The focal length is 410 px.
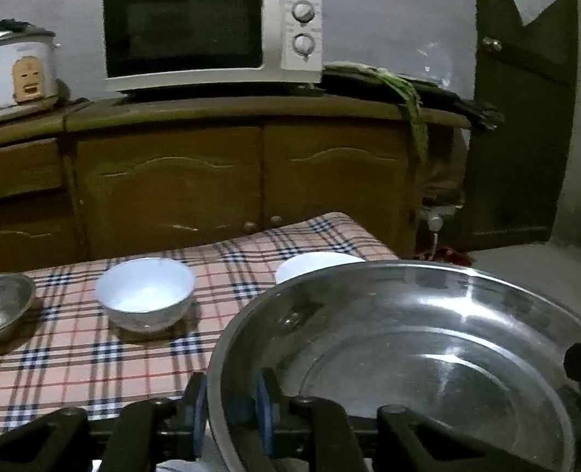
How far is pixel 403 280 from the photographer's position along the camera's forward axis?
235mm

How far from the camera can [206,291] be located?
22.68 inches

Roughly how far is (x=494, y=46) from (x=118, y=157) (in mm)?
1454

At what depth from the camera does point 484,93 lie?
1.46m

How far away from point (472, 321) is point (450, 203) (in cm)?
100.0

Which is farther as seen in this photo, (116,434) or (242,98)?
(242,98)

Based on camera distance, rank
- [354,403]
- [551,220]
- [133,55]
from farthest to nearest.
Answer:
[551,220] → [133,55] → [354,403]

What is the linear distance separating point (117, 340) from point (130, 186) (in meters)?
0.38

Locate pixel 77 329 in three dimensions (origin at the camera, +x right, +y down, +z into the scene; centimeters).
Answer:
(-27.8, 11.9, 47.1)

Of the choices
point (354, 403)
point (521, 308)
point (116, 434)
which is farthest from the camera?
point (521, 308)

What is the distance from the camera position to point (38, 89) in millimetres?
770

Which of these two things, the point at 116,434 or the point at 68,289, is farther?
the point at 68,289

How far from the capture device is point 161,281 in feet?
1.71

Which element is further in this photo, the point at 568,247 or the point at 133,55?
the point at 568,247

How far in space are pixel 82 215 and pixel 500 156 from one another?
1654 mm

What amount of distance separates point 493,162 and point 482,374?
1.68 m

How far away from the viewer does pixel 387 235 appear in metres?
0.95

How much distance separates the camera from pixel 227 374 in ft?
0.49

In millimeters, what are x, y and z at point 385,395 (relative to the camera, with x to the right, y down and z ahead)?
(52, 81, 196)

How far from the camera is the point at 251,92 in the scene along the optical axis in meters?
0.84

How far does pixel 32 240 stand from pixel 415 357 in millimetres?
788

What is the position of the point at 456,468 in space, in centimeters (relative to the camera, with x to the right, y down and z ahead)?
(3.4, 4.3, 6.4)

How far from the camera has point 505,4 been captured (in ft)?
4.42
